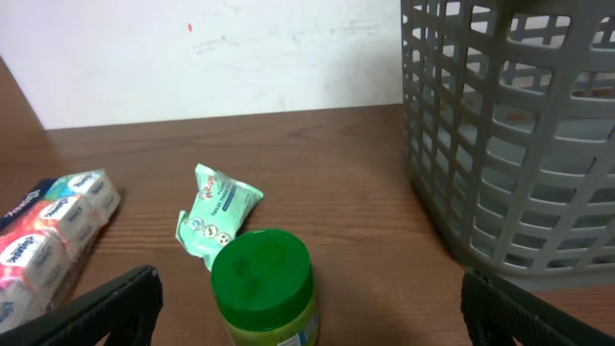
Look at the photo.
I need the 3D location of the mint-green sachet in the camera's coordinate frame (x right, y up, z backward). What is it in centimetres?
-8.9, -2.6, -34.0
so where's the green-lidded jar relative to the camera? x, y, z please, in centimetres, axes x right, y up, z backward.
-3.1, -6.3, -20.3
